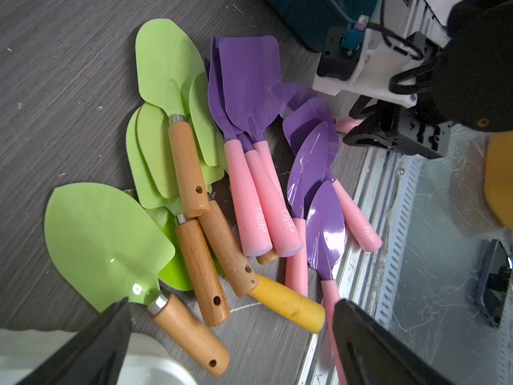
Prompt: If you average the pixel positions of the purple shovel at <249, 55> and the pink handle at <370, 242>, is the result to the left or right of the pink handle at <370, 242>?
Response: Left.

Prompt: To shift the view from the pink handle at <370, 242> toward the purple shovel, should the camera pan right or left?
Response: Left.

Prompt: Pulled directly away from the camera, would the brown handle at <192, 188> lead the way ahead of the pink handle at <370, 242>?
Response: No.

